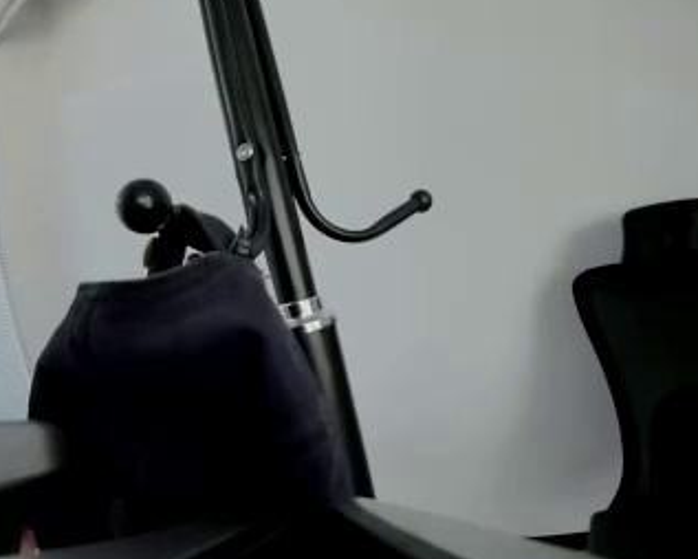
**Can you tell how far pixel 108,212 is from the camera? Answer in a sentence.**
The camera is separated from pixel 108,212 by 41.2 in.

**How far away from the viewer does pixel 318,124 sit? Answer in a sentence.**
Measured from the camera, pixel 318,124 is 34.2 in away.

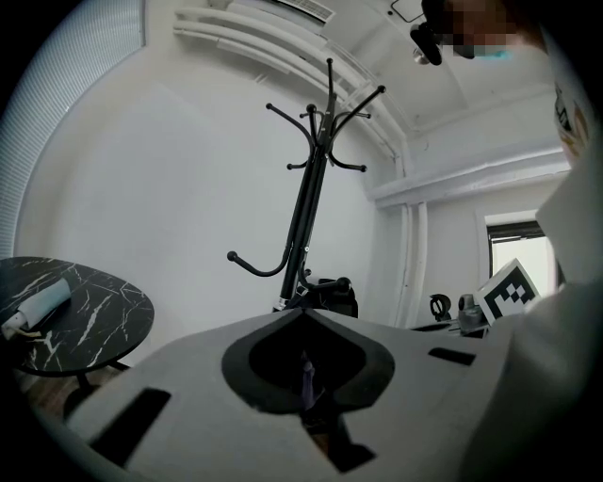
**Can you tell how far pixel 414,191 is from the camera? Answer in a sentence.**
The camera is separated from pixel 414,191 by 46.4 in.

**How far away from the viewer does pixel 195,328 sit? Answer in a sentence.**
Measured from the camera, pixel 195,328 is 25.4 in away.

